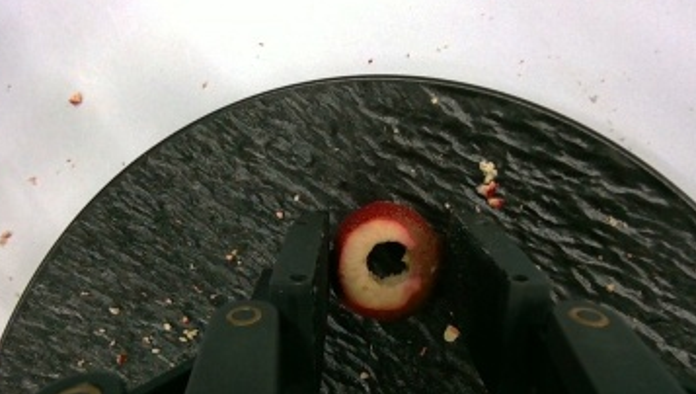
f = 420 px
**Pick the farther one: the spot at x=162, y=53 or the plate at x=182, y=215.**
The spot at x=162, y=53

